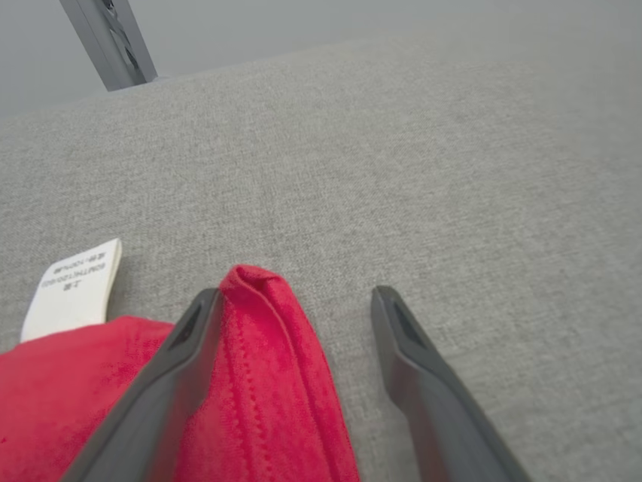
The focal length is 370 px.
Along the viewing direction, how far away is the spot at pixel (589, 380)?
92 mm
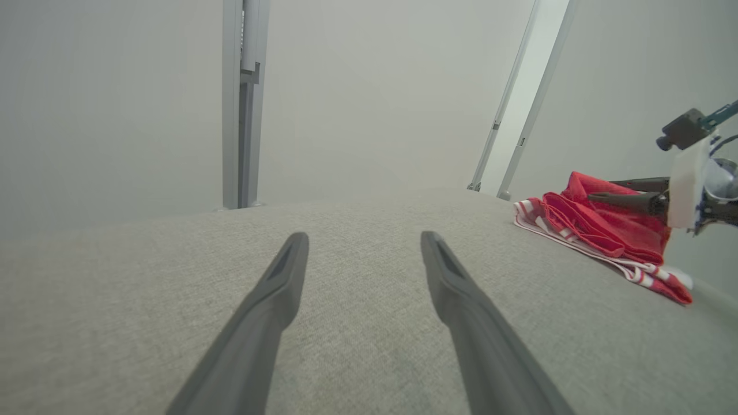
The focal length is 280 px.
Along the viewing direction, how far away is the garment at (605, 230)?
298 mm
